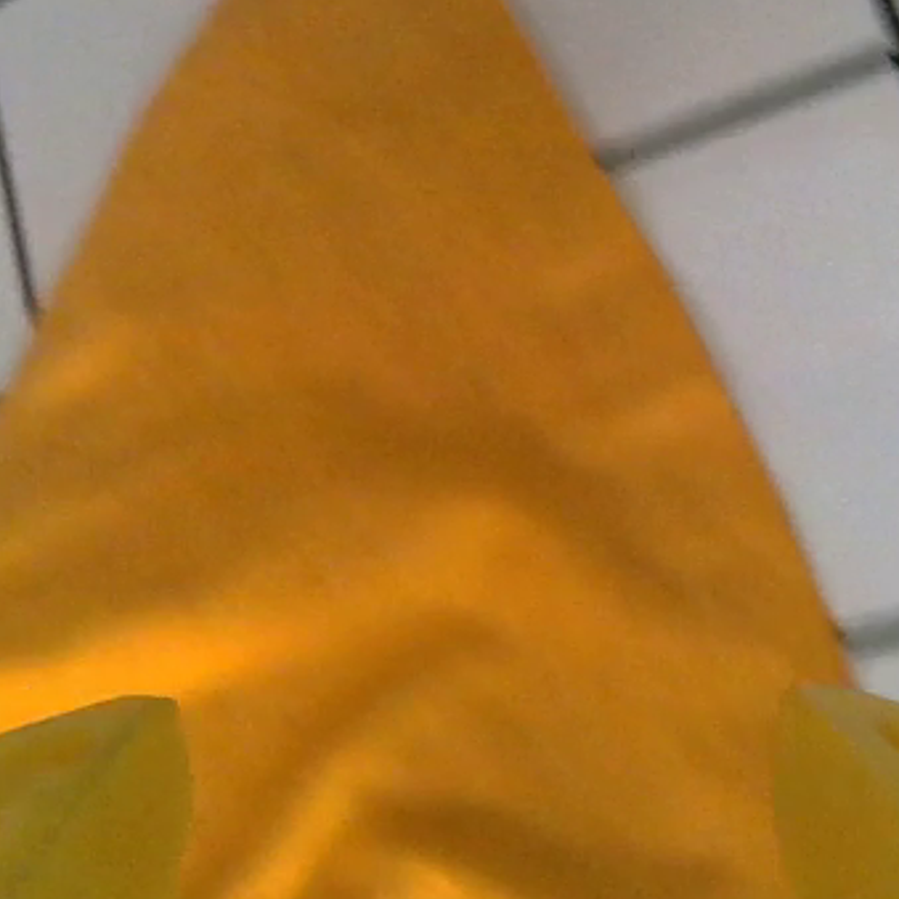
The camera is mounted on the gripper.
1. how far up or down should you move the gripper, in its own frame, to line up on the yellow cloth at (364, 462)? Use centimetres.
4.3 cm down.
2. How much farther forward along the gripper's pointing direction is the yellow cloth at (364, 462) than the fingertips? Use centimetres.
11.7 cm.
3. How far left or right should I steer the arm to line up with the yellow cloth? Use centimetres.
2.1 cm left.
